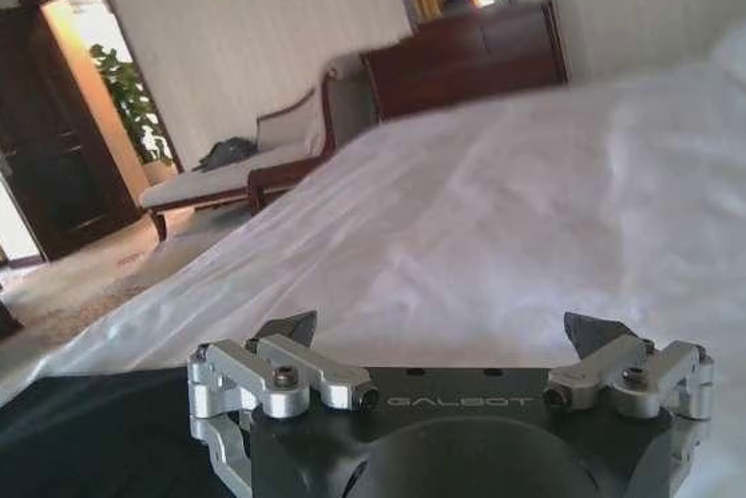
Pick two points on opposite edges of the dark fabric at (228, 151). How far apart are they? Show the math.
True size ≈ 43.4 cm
Opposite edges: (201, 160), (254, 143)
Size in pixels = √((254 − 201)² + (160 − 143)²) = 56 px
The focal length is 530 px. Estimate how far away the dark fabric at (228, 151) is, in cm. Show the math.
Depth = focal length × true size / size in pixels = 530 × 43.4 / 56 = 410.8 cm
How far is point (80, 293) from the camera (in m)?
3.187
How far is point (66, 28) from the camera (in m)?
4.563
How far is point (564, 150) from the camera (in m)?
0.881
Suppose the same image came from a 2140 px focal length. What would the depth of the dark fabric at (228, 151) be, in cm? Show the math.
Depth = focal length × true size / size in pixels = 2140 × 43.4 / 56 = 1658.5 cm
